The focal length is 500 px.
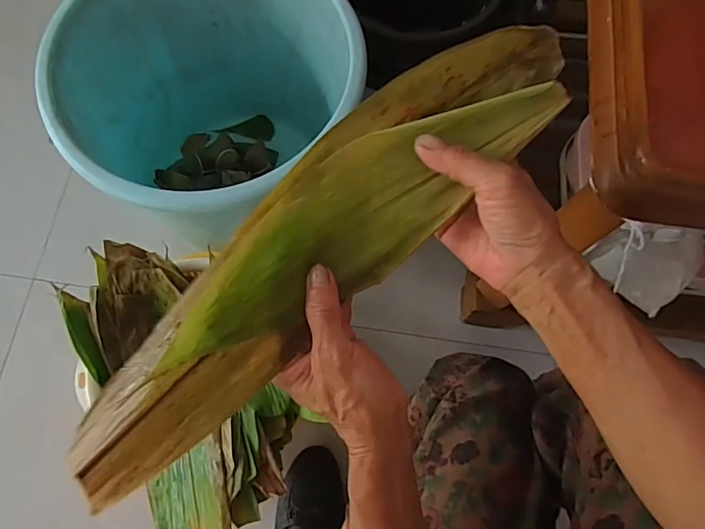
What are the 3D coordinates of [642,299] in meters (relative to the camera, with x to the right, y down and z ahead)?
(0.355, 0.043, 0.638)

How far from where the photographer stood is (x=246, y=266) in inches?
11.53

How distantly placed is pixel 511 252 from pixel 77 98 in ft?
1.655

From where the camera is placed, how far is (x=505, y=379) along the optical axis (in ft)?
1.503

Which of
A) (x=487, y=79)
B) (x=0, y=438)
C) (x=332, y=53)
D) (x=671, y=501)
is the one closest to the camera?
(x=671, y=501)

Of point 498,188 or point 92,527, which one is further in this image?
point 92,527

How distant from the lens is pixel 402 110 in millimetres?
317

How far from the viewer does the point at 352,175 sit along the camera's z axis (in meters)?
0.316

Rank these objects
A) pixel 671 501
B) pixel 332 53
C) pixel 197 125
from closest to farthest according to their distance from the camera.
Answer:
pixel 671 501 → pixel 332 53 → pixel 197 125

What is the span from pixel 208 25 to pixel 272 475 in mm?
573

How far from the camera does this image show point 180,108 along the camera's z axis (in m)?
0.761

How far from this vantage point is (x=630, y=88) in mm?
377

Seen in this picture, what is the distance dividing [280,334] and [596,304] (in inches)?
7.33

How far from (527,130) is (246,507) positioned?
1.489ft

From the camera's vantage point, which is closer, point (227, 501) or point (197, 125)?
point (227, 501)

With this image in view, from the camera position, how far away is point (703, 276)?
2.190ft

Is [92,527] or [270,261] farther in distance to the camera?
[92,527]

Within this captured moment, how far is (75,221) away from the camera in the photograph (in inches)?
30.46

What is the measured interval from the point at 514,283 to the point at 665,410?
0.340 ft

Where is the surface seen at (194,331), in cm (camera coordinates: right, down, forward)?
(-9.0, 3.8, 27.8)

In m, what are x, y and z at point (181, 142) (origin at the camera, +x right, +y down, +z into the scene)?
(-0.285, -0.202, 0.811)

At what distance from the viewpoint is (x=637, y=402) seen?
0.292 m

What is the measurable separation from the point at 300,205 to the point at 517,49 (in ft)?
0.546
